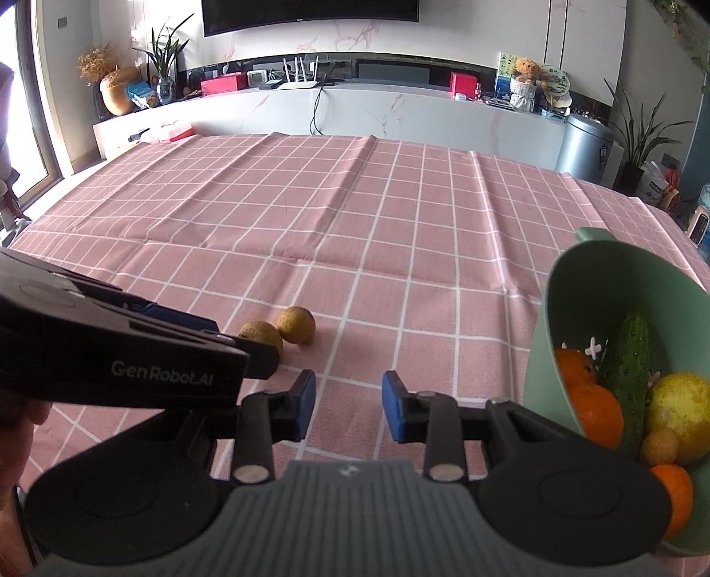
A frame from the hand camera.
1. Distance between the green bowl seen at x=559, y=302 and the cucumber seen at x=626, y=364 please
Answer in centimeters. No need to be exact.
~6cm
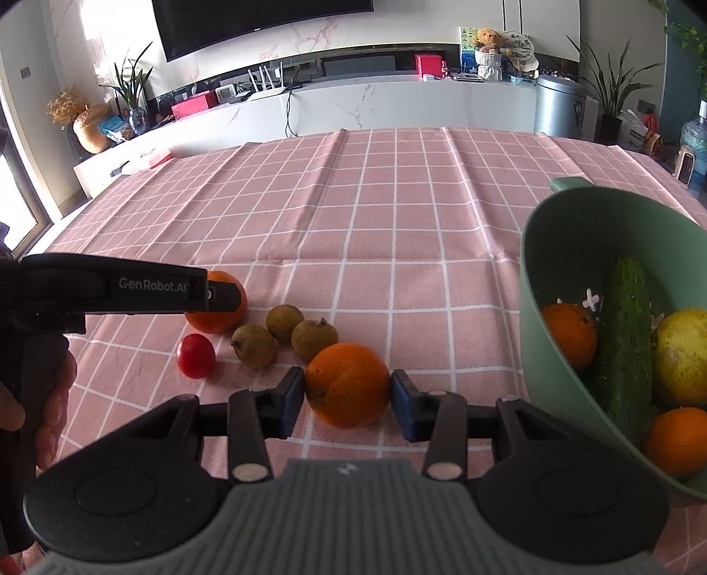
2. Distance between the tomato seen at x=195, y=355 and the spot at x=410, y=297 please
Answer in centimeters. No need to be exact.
~15cm
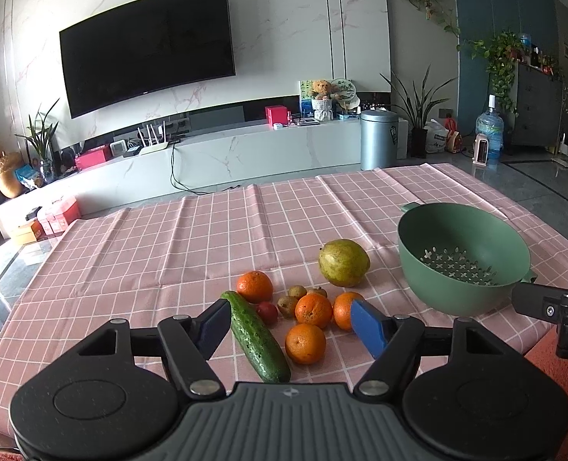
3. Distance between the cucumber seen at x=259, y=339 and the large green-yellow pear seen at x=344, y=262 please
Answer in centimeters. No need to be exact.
~14cm
